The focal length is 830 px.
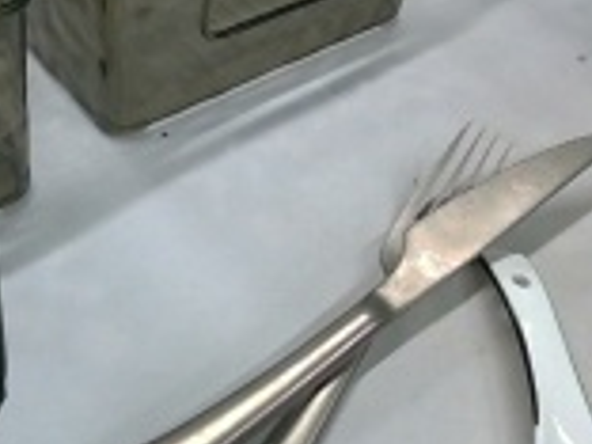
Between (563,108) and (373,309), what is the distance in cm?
14.9

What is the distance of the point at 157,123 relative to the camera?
0.292m

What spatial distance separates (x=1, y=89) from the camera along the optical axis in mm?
220

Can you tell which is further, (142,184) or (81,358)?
(142,184)

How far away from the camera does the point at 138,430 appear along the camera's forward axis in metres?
0.220

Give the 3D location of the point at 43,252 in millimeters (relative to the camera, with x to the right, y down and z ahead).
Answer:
(-78, 9, 249)

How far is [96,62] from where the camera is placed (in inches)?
10.38

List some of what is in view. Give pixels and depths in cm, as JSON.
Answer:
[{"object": "knife", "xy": [305, 366], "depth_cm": 23.2}]

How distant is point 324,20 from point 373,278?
110mm

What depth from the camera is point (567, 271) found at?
0.935ft

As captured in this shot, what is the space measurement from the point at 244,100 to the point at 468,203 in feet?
0.304

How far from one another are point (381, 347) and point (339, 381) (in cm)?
2.2

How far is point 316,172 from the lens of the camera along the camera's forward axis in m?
0.292

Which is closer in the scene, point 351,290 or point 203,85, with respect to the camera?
point 351,290

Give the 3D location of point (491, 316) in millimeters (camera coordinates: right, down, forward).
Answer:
(61, 30, 267)

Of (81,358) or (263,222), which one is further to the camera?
(263,222)

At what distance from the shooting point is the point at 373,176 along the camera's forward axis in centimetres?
29.7

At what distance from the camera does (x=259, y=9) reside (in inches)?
13.29
